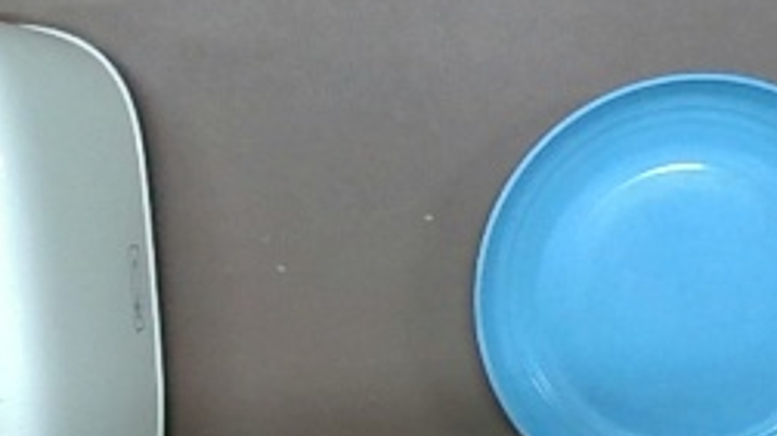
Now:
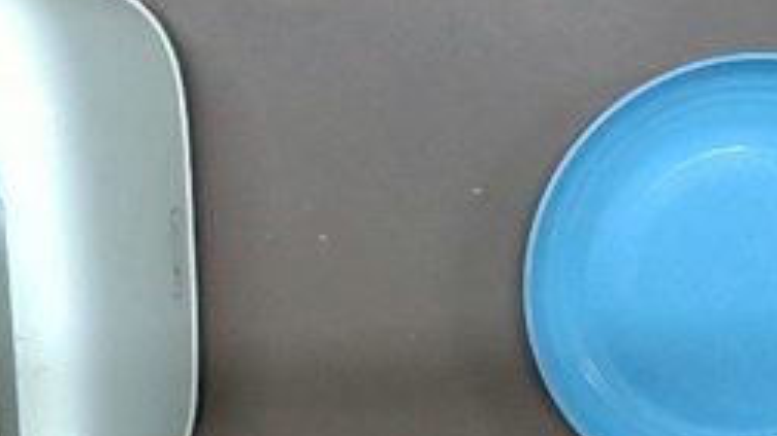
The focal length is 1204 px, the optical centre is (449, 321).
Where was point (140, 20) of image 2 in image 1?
[95, 65]
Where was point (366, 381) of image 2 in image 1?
[329, 407]
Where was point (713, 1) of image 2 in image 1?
[648, 26]
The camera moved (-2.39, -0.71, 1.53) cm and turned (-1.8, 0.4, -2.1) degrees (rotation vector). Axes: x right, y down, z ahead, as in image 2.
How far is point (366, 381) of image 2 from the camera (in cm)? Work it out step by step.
In image 1: (329, 407)
Lens distortion: small
Without the rotation = (329, 407) rotated by (1.8, -0.4, 2.1) degrees = (318, 365)
Shift in x = 318 − 366 = -48 px
Pixels from centre = 318 − 449 = -131 px
Depth = (focal length × move right − pixels from centre × move ahead) / shift = (1204 × (-2.39) − (-131) × 1.53) / (-48) = (-2877.56 − (-200.43)) / (-48) = -2677.13 / (-48) = 55.8 cm
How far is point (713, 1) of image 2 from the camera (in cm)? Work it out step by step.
In image 1: (648, 26)
Lens distortion: small
Without the rotation = (648, 26) rotated by (1.8, -0.4, 2.1) degrees = (652, -7)
Shift in x = 652 − 713 = -61 px
Pixels from centre = 652 − 449 = 203 px
Depth = (focal length × move right − pixels from centre × move ahead) / shift = (1204 × (-2.39) − 203 × 1.53) / (-61) = (-2877.56 − 310.59) / (-61) = -3188.15 / (-61) = 52.3 cm
